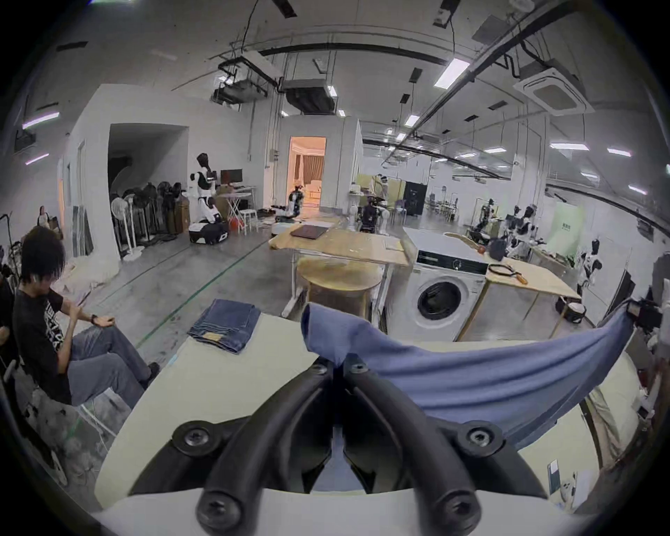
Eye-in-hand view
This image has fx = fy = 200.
Is point [325, 96] less than 2.4 m away from where the picture was taken? (Y/N)
Answer: N
Is point [379, 229] less than 1.5 m away from where the picture was taken? (Y/N)
Answer: N
Is point [289, 208] less than 4 m away from where the picture was taken? (Y/N)
Answer: Y
Is point [403, 284] less than 2.5 m away from where the picture was taken? (Y/N)
Answer: Y
Is point [414, 281] less than 2 m away from where the picture was taken? (Y/N)
Answer: Y
